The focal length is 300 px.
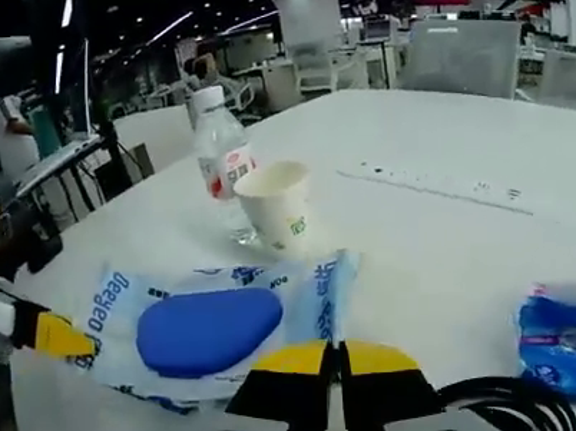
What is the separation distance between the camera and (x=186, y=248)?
1.265 ft

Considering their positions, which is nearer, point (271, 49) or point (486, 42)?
point (486, 42)

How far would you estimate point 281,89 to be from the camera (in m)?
3.953

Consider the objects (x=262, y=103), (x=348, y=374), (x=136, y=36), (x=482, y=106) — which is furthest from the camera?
(x=136, y=36)

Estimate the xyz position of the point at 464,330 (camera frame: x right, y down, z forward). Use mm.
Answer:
(132, 90, 191)

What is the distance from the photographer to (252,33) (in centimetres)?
502.1

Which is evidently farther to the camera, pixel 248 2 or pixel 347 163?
pixel 248 2

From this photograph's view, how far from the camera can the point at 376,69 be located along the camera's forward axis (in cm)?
363.9

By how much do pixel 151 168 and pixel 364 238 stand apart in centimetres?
206.4

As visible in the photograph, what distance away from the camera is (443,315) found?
0.688 feet

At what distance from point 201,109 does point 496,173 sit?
1.309 ft

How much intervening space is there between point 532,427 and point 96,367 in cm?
29.2

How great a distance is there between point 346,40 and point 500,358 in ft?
15.752

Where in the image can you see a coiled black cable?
(519, 408)

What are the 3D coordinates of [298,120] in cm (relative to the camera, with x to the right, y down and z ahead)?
(2.6, -25.9, 80.6)

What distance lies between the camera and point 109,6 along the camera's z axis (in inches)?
144.30

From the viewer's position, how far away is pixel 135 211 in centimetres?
54.6

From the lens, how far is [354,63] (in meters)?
3.334
